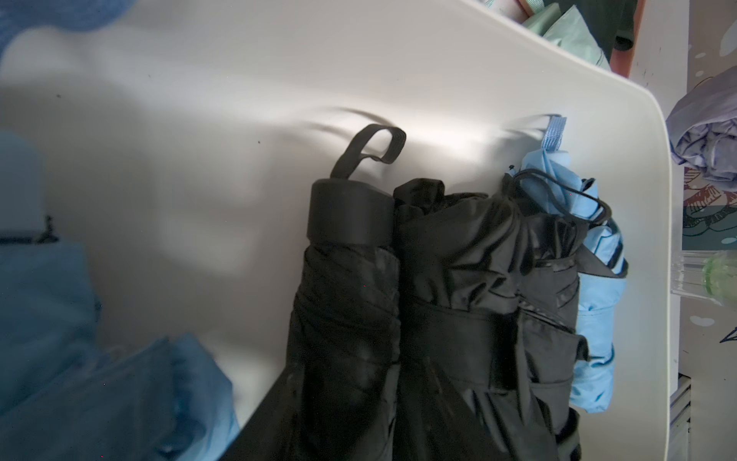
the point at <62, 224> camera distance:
88 mm
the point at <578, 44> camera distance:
179 mm
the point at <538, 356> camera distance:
128 mm
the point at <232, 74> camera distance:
107 mm
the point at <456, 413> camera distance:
68 mm
